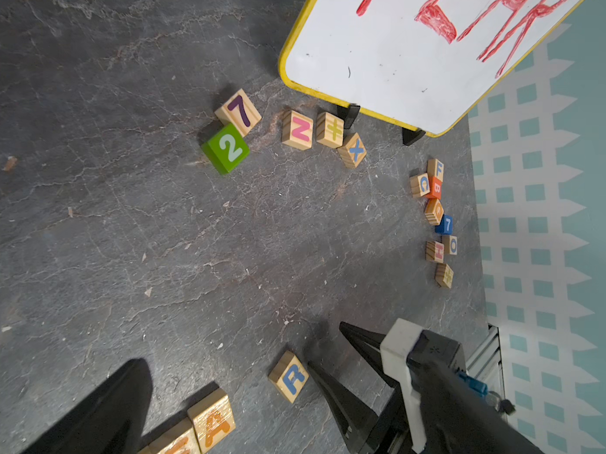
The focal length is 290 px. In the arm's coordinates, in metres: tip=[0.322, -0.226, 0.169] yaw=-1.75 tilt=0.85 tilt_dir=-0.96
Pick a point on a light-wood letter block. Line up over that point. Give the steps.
Light-wood letter block: at (237, 112)
Spot straight below the gripper: (151, 302)
Error right in the picture ≈ 0.060 m
Error up in the picture ≈ 0.147 m
Picture right, in the arm's axes = (cos(yaw), sin(yaw)) = (cos(-1.75), sin(-1.75)) = (-0.178, -0.984)
Picture up, in the arm's axes = (-sin(yaw), cos(yaw)) = (0.984, -0.178)
Move = error right * picture right + error up * picture up = 0.060 * (-0.178, -0.984) + 0.147 * (0.984, -0.178) = (0.134, -0.085) m
Goal = tip + move = (0.322, -0.226) + (0.134, -0.085) = (0.456, -0.311) m
Length of the move = sqrt(0.134^2 + (-0.085)^2) = 0.159 m
Lined up before moving (within 0.02 m)? 0.159 >= 0.02, so no
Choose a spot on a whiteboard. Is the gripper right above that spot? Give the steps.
Whiteboard: at (405, 49)
Spot straight below the gripper: (151, 302)
Error right in the picture ≈ 0.214 m
Error up in the picture ≈ 0.227 m
Picture right, in the arm's axes = (cos(yaw), sin(yaw)) = (cos(-1.75), sin(-1.75)) = (-0.178, -0.984)
Picture up, in the arm's axes = (-sin(yaw), cos(yaw)) = (0.984, -0.178)
Move = error right * picture right + error up * picture up = 0.214 * (-0.178, -0.984) + 0.227 * (0.984, -0.178) = (0.185, -0.251) m
Goal = tip + move = (0.322, -0.226) + (0.185, -0.251) = (0.507, -0.477) m
Length of the move = sqrt(0.185^2 + (-0.251)^2) = 0.312 m
Lined up (within 0.02 m)? 0.312 >= 0.02, so no
